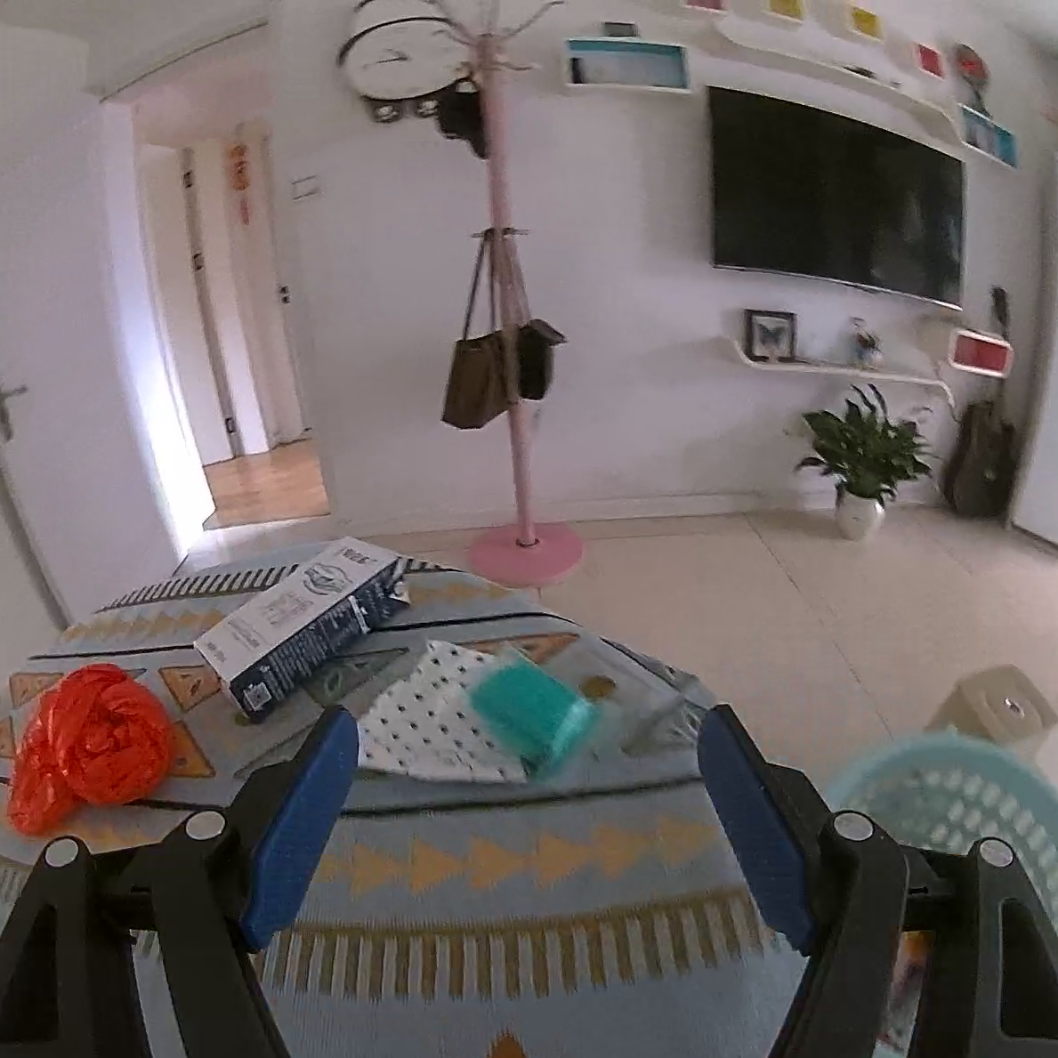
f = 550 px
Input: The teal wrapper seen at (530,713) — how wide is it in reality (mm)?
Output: 51 millimetres
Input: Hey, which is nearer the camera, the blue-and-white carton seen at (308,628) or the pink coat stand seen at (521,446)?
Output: Pretty sure it's the blue-and-white carton.
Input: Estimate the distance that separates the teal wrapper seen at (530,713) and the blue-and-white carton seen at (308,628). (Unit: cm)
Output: roughly 13.5 centimetres
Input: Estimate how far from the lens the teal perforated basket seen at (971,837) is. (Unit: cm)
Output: Roughly 30.6 centimetres from the viewpoint.
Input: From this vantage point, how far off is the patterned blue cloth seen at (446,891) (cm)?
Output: Estimated at 19.5 centimetres.
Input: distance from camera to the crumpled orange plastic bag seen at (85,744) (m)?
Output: Its depth is about 0.212 metres.
